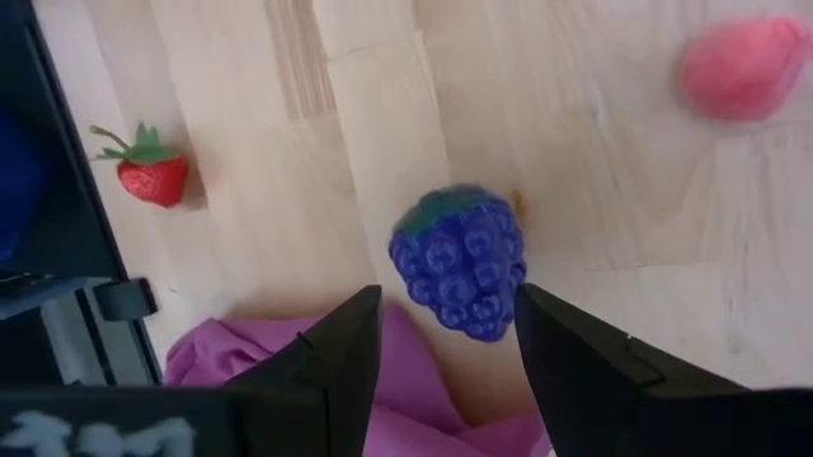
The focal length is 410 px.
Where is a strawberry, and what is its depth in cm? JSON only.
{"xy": [154, 169], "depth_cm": 20.9}
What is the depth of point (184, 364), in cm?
23.5
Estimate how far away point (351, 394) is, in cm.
7.3
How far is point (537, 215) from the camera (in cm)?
16.8
